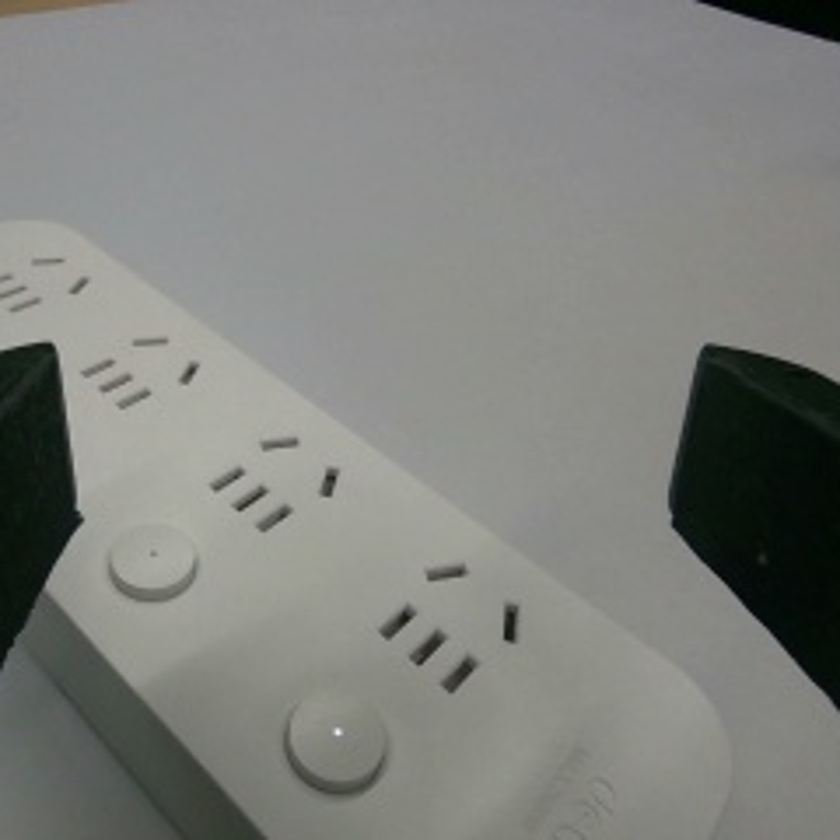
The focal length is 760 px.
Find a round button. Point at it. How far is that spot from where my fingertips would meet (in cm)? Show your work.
Where the fingertips would meet: at (386, 433), depth ≈ 11.2 cm
Round button: at (337, 726), depth ≈ 11.1 cm
Forward = object depth - fingertip depth = 11.1 - 11.2 = -0.1 cm
Right of the fingertips ≈ -0.7 cm
Down from the fingertips ≈ 4.3 cm
Total distance = √(forward² + right² + down²) = √((-0.1)² + (-0.7)² + 4.3²) = 4.4 cm
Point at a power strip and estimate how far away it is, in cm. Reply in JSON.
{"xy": [337, 673], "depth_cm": 11.9}
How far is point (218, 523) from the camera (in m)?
0.138
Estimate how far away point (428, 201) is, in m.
0.311
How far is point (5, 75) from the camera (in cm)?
36.9
